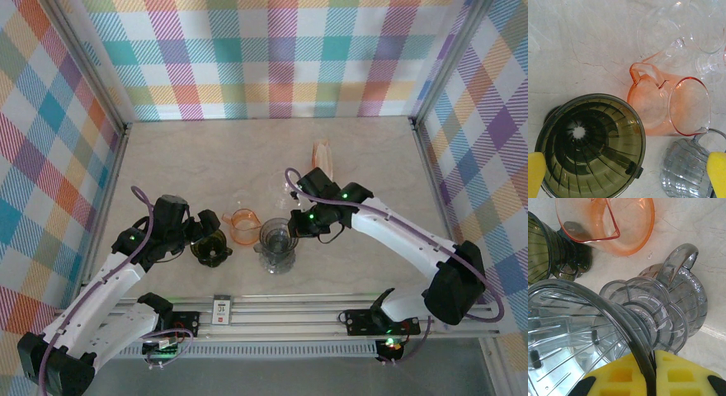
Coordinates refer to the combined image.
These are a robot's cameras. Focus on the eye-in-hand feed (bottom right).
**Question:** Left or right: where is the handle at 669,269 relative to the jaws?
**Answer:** right

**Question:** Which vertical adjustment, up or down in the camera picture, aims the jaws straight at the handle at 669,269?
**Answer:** up

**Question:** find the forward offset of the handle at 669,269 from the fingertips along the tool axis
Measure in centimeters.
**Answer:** roughly 7.2 centimeters

